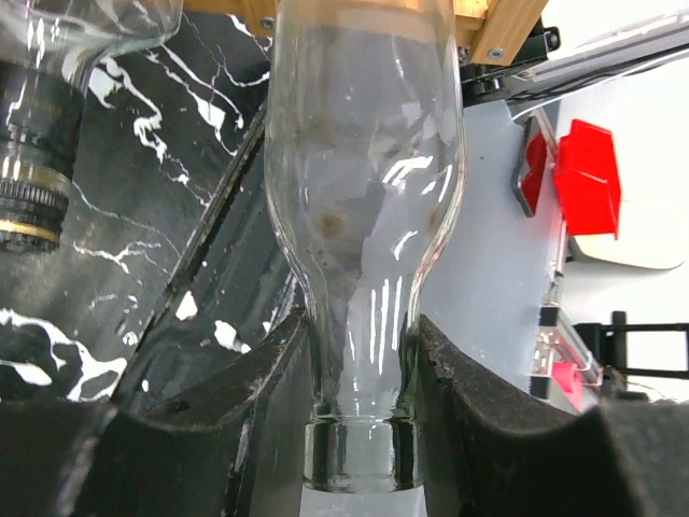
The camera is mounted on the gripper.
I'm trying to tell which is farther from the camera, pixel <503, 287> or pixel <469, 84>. Pixel <503, 287>
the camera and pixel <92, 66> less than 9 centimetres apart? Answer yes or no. No
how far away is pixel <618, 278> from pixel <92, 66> 244.8 centimetres
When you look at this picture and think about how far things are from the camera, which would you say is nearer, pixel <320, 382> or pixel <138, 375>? Pixel <320, 382>
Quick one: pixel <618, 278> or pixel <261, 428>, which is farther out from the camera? Pixel <618, 278>
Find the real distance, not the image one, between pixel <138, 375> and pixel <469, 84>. 25.3 centimetres
